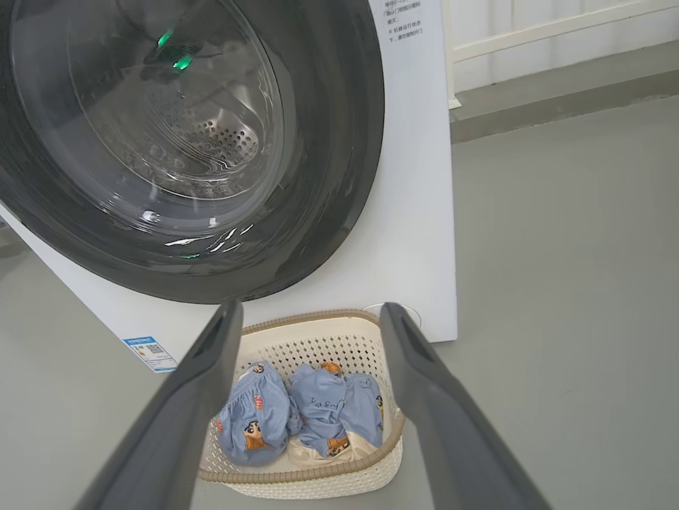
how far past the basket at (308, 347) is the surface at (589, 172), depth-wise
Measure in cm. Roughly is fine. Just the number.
29
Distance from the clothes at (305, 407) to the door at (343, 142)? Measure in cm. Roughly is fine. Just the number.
34
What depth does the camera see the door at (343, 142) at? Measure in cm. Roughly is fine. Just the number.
32
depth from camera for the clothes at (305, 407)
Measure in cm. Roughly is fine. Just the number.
47
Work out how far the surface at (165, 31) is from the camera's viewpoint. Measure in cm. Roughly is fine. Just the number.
32
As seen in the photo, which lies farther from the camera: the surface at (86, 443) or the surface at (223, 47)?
surface at (86, 443)
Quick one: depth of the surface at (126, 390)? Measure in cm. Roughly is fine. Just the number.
65
